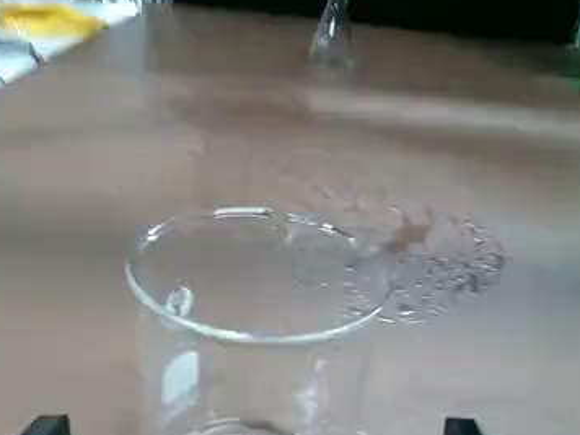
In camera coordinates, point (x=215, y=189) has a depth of 23.1 in.
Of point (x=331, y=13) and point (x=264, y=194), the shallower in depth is point (x=264, y=194).
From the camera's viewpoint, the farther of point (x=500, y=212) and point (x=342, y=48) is point (x=342, y=48).
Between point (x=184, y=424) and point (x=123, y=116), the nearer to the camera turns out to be point (x=184, y=424).
